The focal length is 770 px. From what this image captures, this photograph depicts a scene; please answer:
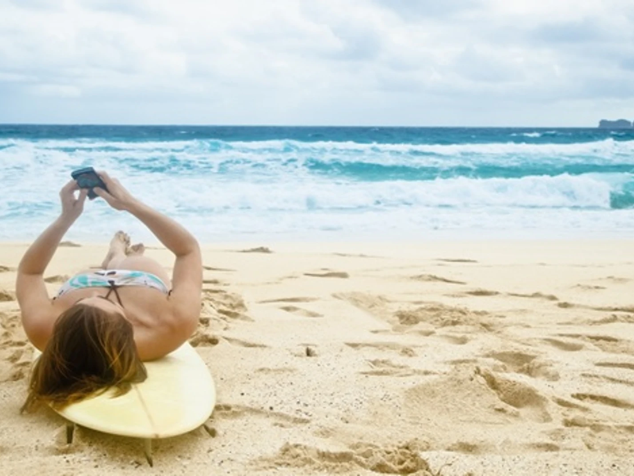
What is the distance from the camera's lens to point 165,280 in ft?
12.0

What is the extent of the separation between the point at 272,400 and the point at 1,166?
16.7 meters

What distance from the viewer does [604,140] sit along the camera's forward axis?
105 feet

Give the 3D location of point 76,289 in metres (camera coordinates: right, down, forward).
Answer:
(-1.04, 0.22, 3.32)

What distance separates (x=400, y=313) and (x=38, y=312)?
8.01ft

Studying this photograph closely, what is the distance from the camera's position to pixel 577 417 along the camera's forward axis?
318cm

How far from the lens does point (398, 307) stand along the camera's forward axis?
525cm

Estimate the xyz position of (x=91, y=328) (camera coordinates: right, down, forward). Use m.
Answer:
(-0.82, 0.33, 2.76)

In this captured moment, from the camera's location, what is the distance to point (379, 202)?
1386 centimetres

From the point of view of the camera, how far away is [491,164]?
72.2 feet

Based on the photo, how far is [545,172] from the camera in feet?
66.4

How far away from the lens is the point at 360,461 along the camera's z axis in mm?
2709

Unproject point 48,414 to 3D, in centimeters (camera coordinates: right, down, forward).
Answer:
(-109, 72, 309)

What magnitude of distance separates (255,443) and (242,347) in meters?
1.34

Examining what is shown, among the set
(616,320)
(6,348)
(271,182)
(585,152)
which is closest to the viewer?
(6,348)

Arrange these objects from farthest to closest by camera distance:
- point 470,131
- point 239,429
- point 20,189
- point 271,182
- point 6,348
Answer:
point 470,131, point 271,182, point 20,189, point 6,348, point 239,429

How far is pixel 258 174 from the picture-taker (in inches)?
727

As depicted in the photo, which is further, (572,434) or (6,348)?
(6,348)

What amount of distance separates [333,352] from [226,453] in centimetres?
141

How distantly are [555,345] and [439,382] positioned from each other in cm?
118

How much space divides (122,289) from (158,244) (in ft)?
17.9

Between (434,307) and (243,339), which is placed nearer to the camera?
(243,339)

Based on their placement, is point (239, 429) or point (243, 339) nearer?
point (239, 429)
